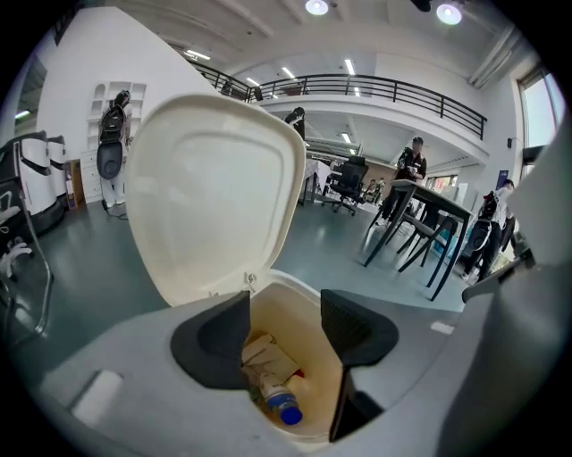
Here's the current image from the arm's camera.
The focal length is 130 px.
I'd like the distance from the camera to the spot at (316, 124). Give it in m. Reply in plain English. The distance between the lens and the spot at (316, 124) is 4.536 m.
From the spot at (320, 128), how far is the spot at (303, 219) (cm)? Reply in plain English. The estimated distance from the spot at (303, 219) to the spot at (320, 128) is 525.5 cm.
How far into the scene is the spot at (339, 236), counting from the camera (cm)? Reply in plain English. The spot at (339, 236) has a depth from the camera of 140.7 cm.
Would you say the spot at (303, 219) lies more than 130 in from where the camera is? no
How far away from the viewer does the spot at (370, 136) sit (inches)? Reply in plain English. The camera sees the spot at (370, 136) at a depth of 153.0 in.
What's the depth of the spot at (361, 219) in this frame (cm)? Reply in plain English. The spot at (361, 219) lies at roughly 231.9 cm from the camera.
